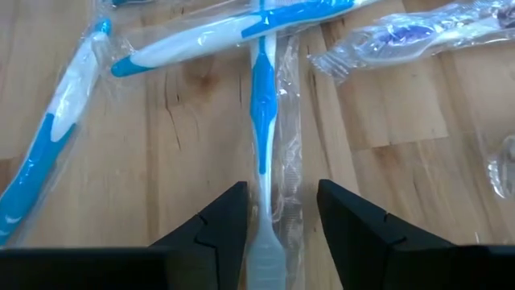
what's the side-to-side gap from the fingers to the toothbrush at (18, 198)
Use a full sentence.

The left-right offset of the toothbrush at (18, 198) with respect to the end effector is 11.6 cm to the left.

